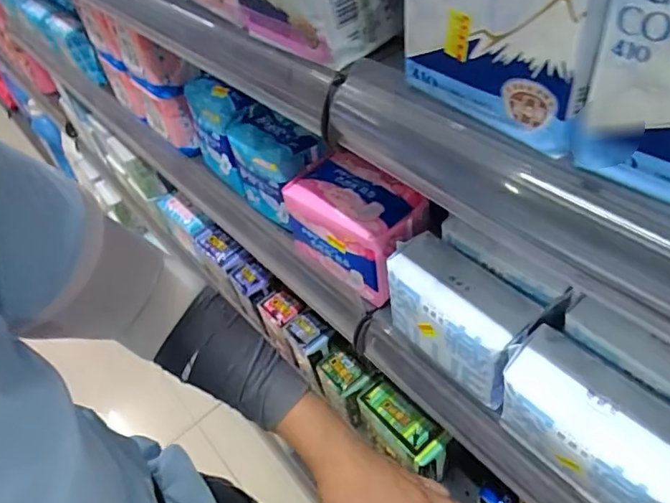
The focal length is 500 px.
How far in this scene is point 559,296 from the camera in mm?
351

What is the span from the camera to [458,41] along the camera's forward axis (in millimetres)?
218

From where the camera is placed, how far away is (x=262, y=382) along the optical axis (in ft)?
1.219

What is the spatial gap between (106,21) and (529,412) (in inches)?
24.90

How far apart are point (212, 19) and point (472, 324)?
303 millimetres

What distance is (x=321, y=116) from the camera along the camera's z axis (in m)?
0.309

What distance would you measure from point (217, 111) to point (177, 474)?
0.356m

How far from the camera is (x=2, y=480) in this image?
178mm

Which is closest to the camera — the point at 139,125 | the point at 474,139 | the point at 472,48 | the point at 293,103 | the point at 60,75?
the point at 472,48

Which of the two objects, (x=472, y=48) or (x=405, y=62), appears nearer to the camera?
(x=472, y=48)

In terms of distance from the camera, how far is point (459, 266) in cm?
37.5

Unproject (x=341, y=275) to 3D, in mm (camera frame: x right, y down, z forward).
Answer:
(7, 23, 478)

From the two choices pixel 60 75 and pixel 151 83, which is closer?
pixel 151 83

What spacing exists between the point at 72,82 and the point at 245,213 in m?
0.556

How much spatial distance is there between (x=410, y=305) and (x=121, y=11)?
45.0cm

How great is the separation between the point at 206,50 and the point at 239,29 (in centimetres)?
5.7

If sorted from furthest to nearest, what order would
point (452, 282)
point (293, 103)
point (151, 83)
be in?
1. point (151, 83)
2. point (452, 282)
3. point (293, 103)

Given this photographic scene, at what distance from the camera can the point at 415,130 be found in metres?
0.255

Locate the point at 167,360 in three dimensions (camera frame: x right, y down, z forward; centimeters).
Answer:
(-12.8, 8.3, 39.4)

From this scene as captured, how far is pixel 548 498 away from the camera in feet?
1.201

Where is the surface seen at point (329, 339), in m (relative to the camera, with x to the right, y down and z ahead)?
(-0.007, 0.121, 0.701)

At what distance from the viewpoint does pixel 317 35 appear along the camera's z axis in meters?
0.286

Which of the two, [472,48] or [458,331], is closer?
[472,48]
